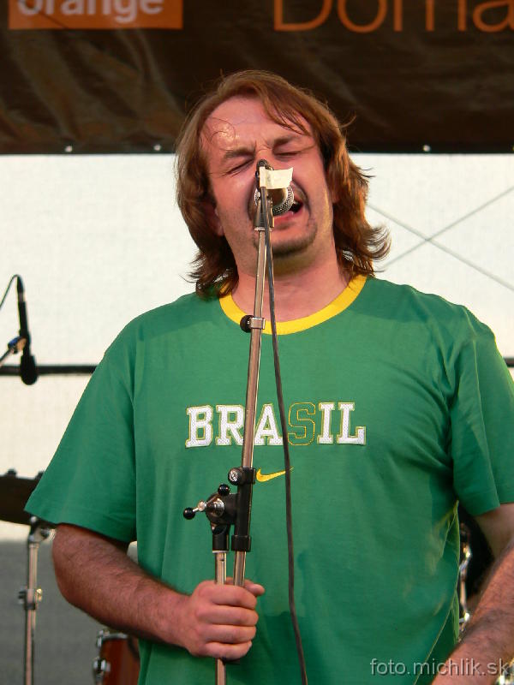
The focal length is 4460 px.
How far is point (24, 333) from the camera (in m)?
10.778
